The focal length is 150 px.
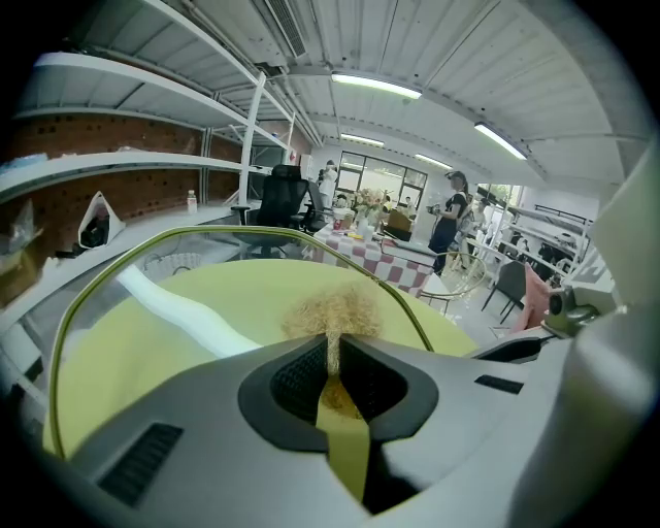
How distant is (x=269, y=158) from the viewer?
211.2cm

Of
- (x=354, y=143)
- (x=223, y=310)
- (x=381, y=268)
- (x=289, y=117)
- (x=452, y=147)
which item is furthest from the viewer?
(x=354, y=143)

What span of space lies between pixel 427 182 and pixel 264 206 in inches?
214.62

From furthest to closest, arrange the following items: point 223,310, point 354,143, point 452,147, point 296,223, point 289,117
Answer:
1. point 354,143
2. point 452,147
3. point 289,117
4. point 296,223
5. point 223,310

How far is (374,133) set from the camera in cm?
350.0

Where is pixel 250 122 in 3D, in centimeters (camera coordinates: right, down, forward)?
(-75.2, -126.8, 107.8)

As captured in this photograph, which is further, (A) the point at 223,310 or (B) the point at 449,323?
(B) the point at 449,323

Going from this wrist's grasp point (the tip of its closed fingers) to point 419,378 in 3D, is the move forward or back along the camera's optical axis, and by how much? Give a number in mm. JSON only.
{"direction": "back", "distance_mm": 56}

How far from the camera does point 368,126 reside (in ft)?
10.756

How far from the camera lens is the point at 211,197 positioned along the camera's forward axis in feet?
5.252

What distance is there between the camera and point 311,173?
500.0 cm

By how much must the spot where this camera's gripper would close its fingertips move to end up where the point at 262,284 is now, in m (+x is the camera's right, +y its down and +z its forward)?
(-0.130, -0.006, 0.155)

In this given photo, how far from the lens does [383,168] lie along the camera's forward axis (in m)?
4.653

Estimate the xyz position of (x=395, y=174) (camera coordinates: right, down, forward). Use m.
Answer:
(2.184, -2.795, 4.662)

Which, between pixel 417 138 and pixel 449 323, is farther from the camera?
pixel 417 138

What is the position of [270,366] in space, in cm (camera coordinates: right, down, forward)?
(-2.9, 5.3, 6.4)

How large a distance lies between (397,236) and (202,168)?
205.8cm

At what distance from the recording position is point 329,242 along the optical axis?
0.775 meters

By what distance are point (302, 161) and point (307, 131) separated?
0.932 meters

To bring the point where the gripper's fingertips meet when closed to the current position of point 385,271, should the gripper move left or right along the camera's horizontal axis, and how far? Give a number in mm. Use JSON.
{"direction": "right", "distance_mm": 266}

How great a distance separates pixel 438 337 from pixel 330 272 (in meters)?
0.253

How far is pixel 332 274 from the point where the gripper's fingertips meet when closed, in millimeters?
233

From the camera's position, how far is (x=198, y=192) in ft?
4.464

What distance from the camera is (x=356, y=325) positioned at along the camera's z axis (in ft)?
0.335

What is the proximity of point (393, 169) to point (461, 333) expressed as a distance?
5.679 metres

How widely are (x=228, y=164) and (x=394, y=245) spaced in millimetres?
1431

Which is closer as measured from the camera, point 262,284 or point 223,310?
point 223,310
